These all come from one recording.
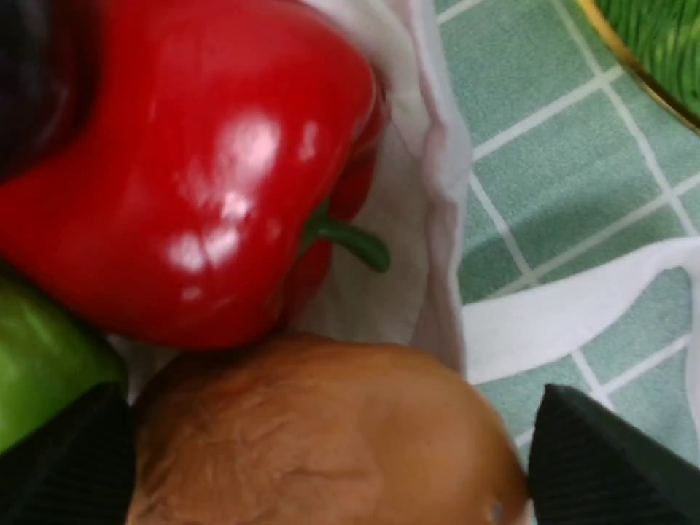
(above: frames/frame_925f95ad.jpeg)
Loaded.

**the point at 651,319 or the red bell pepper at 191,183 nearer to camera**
The red bell pepper at 191,183.

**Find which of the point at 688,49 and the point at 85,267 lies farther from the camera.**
That's the point at 688,49.

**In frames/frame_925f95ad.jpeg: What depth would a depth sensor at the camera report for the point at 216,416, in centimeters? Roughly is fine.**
I'd say 12 centimeters.

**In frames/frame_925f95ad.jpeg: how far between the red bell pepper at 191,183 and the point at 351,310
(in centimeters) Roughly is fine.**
About 8 centimeters apart.

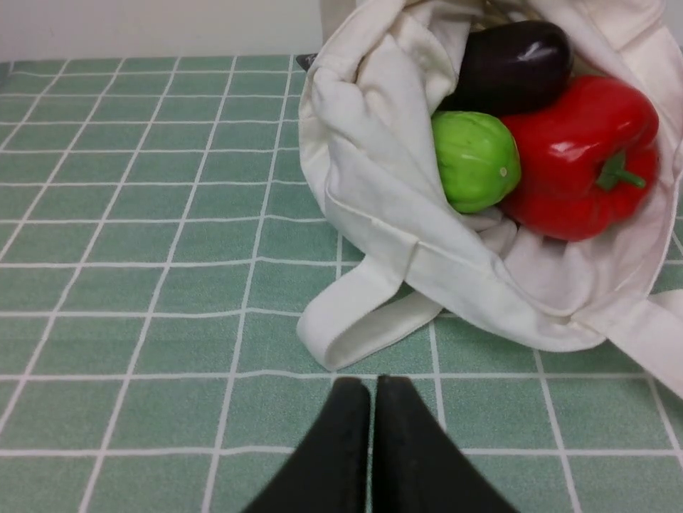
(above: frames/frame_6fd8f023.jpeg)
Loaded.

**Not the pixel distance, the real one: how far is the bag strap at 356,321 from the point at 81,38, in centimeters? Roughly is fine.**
The distance is about 38 centimeters.

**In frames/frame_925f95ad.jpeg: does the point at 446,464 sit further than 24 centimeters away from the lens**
no

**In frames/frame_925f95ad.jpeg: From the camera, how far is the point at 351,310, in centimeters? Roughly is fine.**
It's about 19 centimeters away.

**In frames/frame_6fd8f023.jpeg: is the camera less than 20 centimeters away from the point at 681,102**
no

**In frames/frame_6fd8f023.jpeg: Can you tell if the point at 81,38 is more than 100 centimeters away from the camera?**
no

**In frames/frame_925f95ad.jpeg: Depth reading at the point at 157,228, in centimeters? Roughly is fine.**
Maybe 12 centimeters.

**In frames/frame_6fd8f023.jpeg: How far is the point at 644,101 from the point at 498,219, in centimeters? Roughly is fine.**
Roughly 9 centimeters in a straight line.

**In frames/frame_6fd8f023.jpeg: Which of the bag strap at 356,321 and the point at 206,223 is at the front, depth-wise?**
The closer one is the bag strap at 356,321.

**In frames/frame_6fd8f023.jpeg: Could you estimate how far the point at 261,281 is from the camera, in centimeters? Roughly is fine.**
The depth is 34 centimeters.

